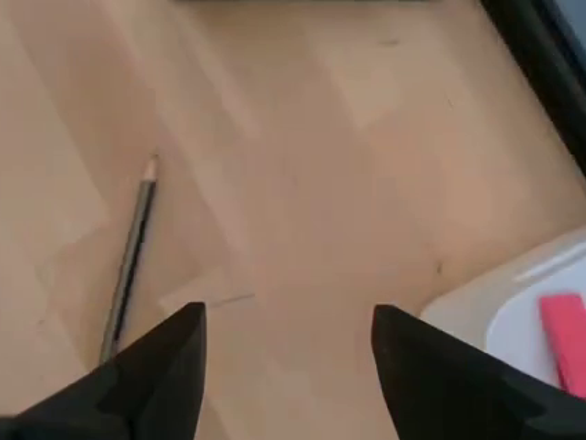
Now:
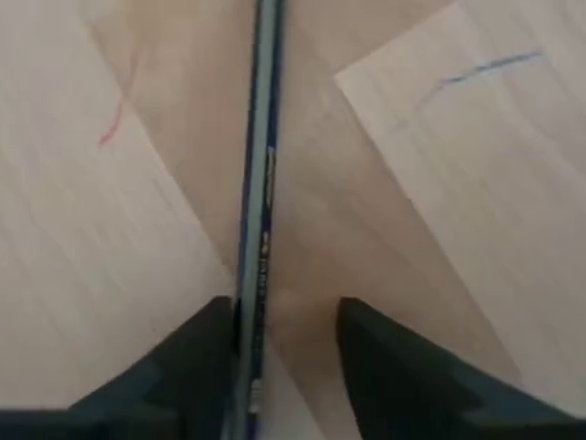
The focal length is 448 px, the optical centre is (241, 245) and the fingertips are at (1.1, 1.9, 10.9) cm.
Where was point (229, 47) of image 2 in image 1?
[106, 286]
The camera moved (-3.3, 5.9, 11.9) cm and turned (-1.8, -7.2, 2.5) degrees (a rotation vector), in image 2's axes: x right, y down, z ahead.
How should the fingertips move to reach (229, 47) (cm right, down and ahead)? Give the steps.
Same point in image 1: (106, 286)
Lens distortion: small
With the camera's turn undone = (106, 286) rotated by (1.8, 7.2, -2.5) degrees = (167, 275)
Shift in y = 275 - 47 = 228 px
Pixels from centre = 275 - 245 = 30 px
Depth = (focal length * move down - pixels from centre * move ahead) / shift = (448 * 5.9 - 30 * 11.9) / 228 = (2643.2 - 357) / 228 = 2286.2 / 228 = 10.0 cm
Right of the camera = (x - centre x) * depth / focal length = (229 - 241) * 10.0 / 448 = -0.3 cm
Down from the camera = (y - centre y) * depth / focal length = (47 - 245) * 10.0 / 448 = -4.4 cm
Offset = (right, down, depth) - fingertips = (-0.3, -4.4, 10.0) - (1.1, 1.9, 10.9) = (-1.4, -6.3, -0.9) cm
Between the fingers? no
